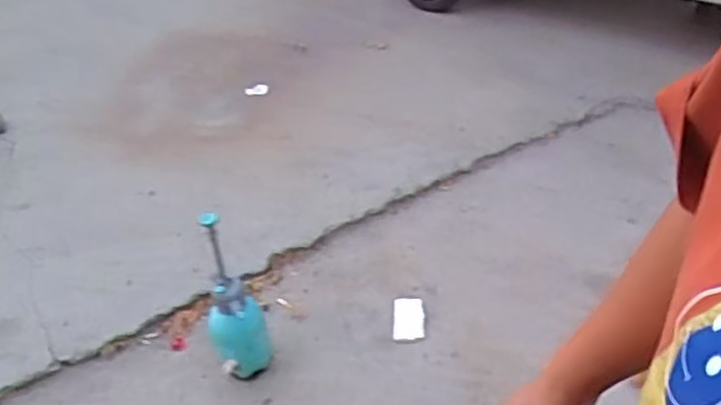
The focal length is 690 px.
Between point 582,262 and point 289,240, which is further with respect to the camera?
point 289,240

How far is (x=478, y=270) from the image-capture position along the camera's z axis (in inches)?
80.14

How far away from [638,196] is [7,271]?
1919 millimetres

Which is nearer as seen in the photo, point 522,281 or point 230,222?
point 522,281

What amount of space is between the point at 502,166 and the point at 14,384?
1.592 metres

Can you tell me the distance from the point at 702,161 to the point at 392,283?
162.5 cm

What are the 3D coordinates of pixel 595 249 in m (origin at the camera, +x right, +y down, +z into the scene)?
(0.692, 0.137, 2.041)

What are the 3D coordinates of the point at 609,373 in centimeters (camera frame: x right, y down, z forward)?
(20.0, 13.7, 55.7)

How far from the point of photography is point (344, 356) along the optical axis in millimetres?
1800

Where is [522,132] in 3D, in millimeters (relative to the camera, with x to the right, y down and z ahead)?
(571, -248, 2450)

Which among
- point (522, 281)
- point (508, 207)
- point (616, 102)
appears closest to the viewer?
point (522, 281)

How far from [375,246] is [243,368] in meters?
0.582

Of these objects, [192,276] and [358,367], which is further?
[192,276]

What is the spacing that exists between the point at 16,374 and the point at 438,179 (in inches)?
53.76

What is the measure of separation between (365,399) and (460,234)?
0.656 m

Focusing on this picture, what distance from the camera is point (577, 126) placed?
8.066ft

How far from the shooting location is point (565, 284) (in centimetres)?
198.8

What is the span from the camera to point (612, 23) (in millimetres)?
2612

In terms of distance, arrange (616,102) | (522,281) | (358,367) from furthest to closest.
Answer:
(616,102) → (522,281) → (358,367)

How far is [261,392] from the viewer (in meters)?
1.739

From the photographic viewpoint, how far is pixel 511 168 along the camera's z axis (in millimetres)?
2342

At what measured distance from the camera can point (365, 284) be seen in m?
2.007

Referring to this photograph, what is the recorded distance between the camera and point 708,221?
11.60 inches
